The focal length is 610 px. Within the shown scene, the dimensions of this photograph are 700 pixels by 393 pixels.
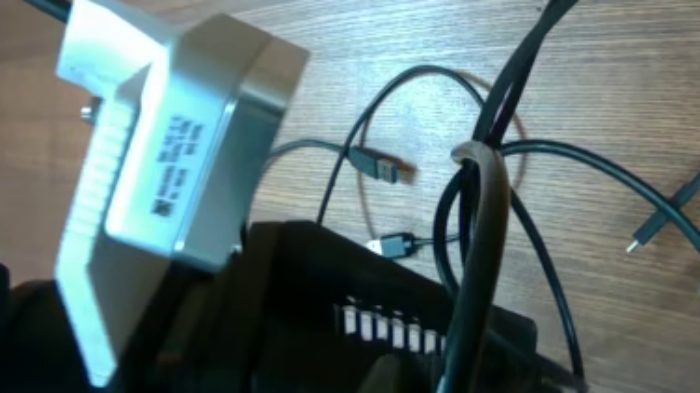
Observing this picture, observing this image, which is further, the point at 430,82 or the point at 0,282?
the point at 430,82

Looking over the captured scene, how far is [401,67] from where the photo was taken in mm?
355

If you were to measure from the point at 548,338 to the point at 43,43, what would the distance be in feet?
1.804

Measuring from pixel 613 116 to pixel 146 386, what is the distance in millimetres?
239

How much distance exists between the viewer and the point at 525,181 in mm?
310

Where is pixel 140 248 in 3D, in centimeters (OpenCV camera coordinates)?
(-4.5, 1.1, 13.7)

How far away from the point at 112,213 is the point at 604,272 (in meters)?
0.240

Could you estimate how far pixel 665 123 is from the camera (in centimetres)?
26.5

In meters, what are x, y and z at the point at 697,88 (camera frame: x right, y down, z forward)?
(0.158, -0.049, 0.255)

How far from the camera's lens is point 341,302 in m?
0.169

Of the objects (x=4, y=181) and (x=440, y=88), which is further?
(x=4, y=181)

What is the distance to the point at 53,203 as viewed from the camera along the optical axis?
61.0 cm

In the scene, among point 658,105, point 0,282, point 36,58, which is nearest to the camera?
point 0,282

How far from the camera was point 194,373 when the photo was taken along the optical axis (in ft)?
0.415

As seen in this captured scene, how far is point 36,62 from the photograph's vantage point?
2.040ft

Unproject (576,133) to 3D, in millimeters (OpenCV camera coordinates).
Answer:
(114, -32, 292)

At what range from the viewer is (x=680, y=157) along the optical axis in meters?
0.262

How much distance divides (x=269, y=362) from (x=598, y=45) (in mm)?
233

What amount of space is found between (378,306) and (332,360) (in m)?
0.036

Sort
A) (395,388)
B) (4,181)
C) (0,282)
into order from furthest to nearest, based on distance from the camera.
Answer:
(4,181) → (0,282) → (395,388)

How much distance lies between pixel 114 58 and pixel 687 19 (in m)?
0.248

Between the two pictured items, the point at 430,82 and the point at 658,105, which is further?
the point at 430,82

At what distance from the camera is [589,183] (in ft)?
0.948
